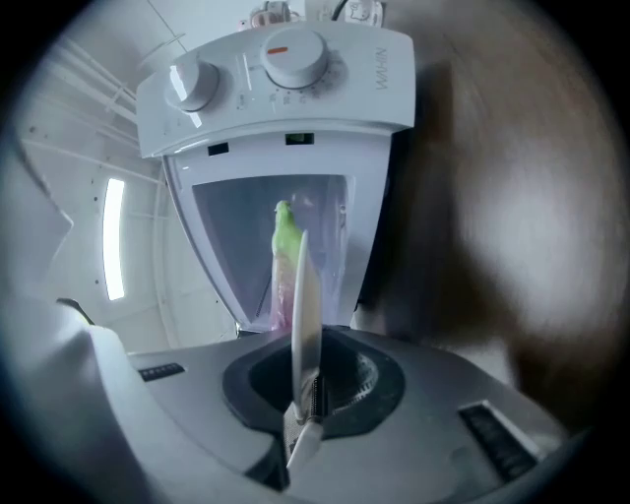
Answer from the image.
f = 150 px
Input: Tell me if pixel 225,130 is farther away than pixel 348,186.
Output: no
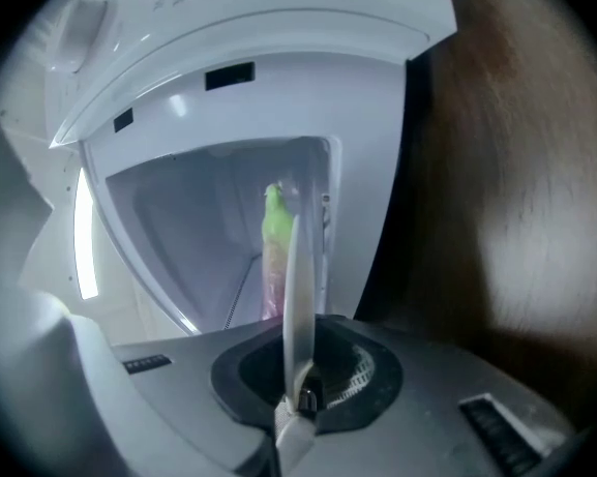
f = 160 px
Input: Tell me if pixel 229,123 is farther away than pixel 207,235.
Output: no
